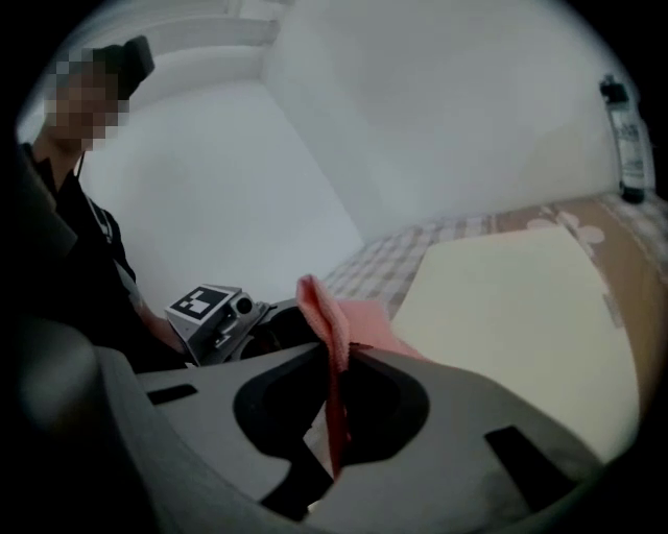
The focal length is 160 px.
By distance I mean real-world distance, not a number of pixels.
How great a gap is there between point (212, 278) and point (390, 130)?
0.757 metres

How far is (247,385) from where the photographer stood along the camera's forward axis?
47 mm

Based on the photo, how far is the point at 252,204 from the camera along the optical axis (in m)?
0.520

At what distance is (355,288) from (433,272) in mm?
241

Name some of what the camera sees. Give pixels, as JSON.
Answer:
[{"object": "dark bottle", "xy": [625, 137]}]

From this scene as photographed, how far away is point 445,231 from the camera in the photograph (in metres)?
0.406

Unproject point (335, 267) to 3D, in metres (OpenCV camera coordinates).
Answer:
(0.000, 0.014, 0.678)

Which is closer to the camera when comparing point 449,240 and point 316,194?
point 449,240

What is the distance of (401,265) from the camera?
1.326 ft

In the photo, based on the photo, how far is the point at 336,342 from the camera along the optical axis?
0.095m

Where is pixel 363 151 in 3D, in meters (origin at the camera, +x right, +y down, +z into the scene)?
(0.103, -0.414, 0.501)

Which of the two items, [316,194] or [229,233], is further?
[316,194]

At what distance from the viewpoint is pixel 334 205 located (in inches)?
27.59

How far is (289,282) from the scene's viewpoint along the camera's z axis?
0.593m

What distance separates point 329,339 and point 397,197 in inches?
22.61

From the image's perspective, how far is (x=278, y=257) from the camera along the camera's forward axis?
22.61 inches

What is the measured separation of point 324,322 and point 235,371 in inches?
2.38

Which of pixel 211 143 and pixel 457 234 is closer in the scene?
pixel 457 234
